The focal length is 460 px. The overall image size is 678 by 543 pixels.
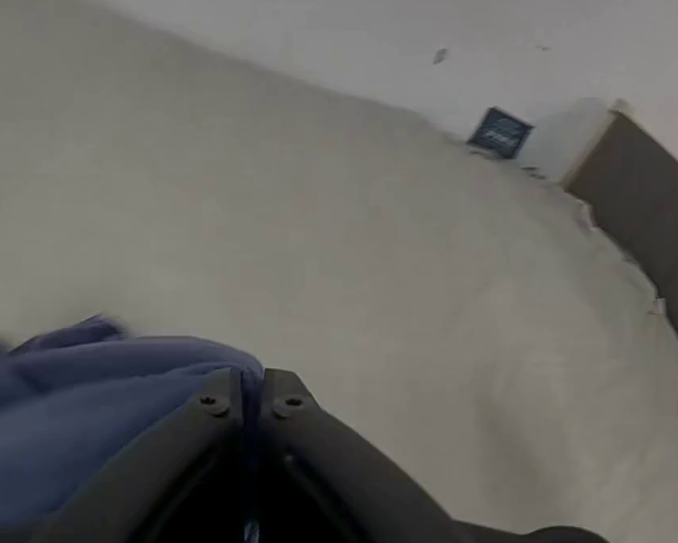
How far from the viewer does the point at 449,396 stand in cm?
51.3

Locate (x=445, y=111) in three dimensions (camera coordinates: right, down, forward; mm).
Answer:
(309, -434, 1205)

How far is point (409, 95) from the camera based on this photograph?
1154 mm

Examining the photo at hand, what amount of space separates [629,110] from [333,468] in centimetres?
150.6

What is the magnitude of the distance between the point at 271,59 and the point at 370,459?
1.11 metres

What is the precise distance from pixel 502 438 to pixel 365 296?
24.2 cm

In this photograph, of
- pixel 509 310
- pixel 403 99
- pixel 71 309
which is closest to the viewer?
pixel 71 309

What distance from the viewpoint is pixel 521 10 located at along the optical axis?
40.07 inches

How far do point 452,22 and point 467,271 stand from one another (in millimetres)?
702

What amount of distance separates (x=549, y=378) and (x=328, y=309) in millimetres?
358

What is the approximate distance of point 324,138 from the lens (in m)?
0.81

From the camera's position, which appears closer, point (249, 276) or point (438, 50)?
point (249, 276)

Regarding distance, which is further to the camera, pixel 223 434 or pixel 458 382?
pixel 458 382

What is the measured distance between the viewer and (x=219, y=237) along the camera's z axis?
19.60 inches

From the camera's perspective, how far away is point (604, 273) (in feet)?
3.16

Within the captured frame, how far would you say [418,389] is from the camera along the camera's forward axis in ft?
1.64

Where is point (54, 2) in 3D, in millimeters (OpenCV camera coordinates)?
(-577, -540, 686)

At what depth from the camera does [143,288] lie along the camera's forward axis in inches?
15.86

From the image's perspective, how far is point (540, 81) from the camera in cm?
117.8

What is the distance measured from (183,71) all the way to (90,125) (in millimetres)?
291

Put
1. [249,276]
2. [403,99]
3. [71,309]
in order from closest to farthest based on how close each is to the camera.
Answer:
[71,309]
[249,276]
[403,99]

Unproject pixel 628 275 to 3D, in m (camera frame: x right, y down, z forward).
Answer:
(0.718, 0.044, 1.003)

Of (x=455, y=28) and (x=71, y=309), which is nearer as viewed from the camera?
(x=71, y=309)
